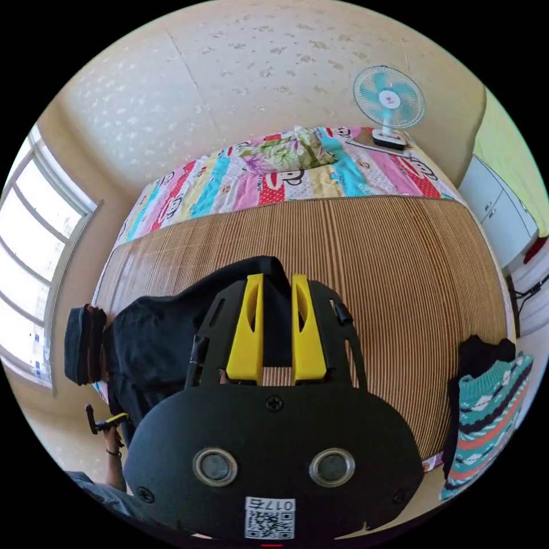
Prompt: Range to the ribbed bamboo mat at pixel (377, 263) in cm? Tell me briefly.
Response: Roughly 31.1 centimetres.

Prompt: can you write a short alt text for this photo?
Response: a fisheye view of a black and yellow gripper over a bed with clothes on it and a fan at the far end.

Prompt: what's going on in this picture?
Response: a gripper with yellow jaws is held over a bed covered by a brown slatted mat, with dark clothing on the left, a patterned knit item on the right and a bright window to the side.

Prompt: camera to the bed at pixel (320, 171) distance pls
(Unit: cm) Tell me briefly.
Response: About 48.2 centimetres.

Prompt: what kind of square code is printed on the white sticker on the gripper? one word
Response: qr

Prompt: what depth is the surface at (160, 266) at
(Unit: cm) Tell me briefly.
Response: Around 47.9 centimetres.

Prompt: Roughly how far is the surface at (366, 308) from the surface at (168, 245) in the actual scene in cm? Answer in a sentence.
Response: My estimate is 65.3 centimetres.

